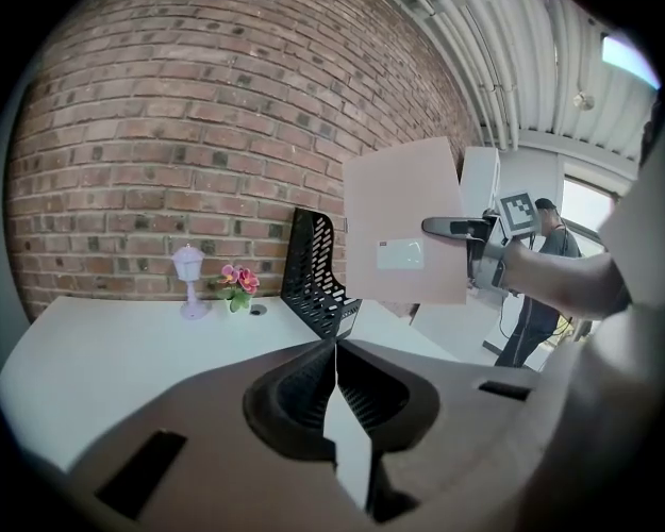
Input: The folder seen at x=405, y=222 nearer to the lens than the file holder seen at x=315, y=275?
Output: Yes
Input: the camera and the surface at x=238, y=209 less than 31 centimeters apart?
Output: No
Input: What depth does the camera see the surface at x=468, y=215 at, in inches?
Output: 37.5 inches
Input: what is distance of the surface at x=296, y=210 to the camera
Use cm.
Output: 46.5 centimeters
